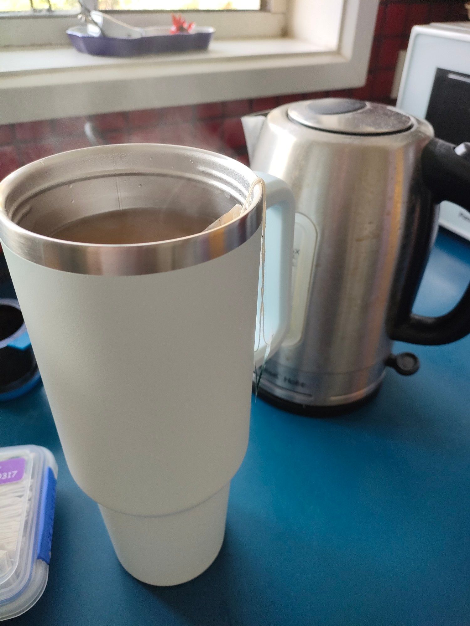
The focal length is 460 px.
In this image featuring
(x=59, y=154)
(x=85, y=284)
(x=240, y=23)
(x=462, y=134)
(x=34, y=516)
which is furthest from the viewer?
(x=240, y=23)

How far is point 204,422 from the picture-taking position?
304 millimetres

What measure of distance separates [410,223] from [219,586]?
394mm

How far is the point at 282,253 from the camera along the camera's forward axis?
0.39m

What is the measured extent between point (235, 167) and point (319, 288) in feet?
0.70

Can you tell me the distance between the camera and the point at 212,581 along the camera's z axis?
430mm

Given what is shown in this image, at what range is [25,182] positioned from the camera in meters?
0.29

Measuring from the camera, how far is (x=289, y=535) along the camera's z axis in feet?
1.51

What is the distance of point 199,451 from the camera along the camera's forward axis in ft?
1.04

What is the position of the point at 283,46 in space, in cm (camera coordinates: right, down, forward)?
(9, -49, 85)

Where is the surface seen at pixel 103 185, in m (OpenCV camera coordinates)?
(-0.10, -0.09, 0.33)

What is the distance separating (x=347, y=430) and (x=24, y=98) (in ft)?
1.94

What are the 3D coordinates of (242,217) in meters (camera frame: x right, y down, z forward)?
(0.00, -0.05, 0.25)

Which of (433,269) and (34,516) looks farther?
(433,269)

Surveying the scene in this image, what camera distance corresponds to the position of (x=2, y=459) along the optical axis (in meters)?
0.49

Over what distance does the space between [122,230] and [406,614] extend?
402 millimetres

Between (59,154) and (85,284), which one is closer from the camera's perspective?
(85,284)

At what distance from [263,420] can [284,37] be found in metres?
0.78

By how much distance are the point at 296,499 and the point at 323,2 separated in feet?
2.73

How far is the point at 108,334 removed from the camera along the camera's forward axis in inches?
9.7

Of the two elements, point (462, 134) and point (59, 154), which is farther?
point (462, 134)

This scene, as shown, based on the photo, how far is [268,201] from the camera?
33 centimetres

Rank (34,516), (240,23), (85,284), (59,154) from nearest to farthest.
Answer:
(85,284) < (59,154) < (34,516) < (240,23)
